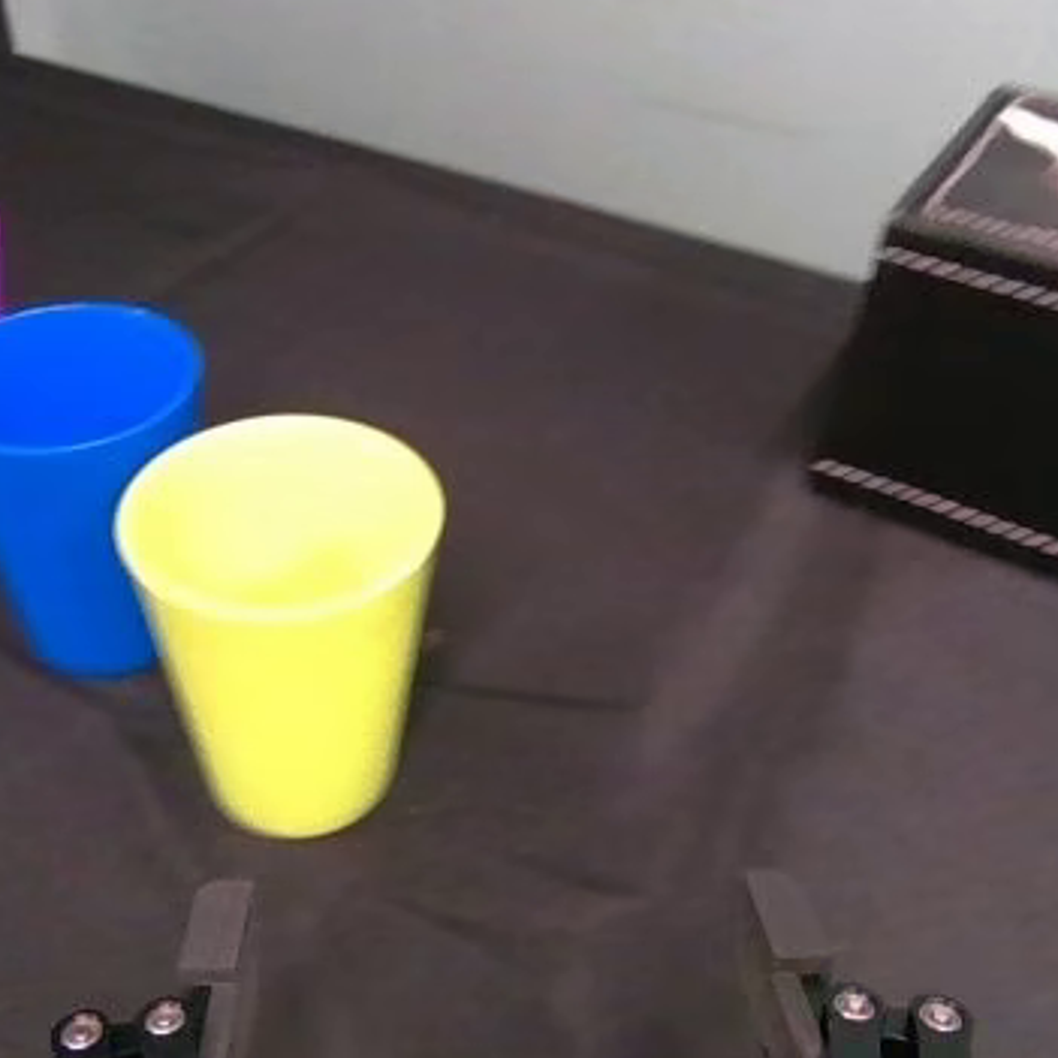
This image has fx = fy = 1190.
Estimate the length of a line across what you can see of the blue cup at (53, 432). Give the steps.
Physical size ≈ 8.4 cm
Edge pixels: (19, 623), (77, 303)
Size in the image = √((77 - 19)² + (623 - 303)²) = 325 px
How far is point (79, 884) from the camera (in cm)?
26.7
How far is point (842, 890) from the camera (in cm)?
27.1
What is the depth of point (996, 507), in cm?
35.1
